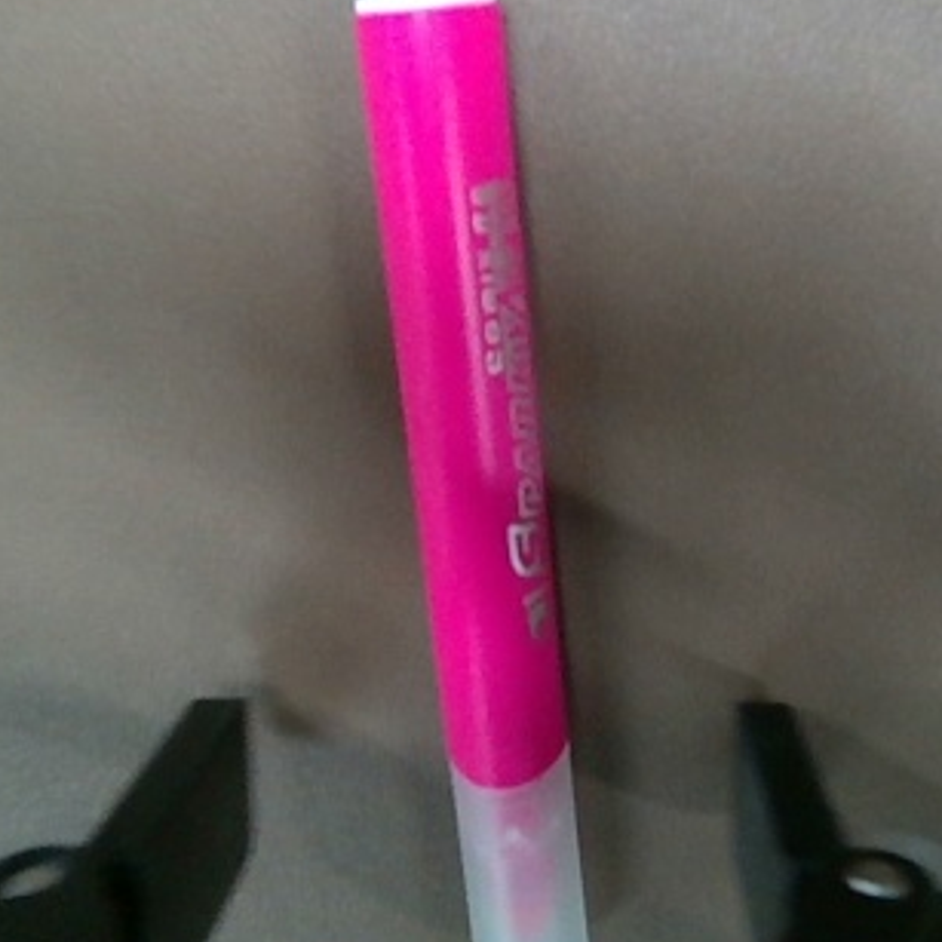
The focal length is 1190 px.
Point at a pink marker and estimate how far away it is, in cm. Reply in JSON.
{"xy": [471, 483], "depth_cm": 12.9}
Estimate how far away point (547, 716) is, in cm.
14.0
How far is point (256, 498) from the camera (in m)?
0.143
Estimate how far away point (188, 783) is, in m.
0.134
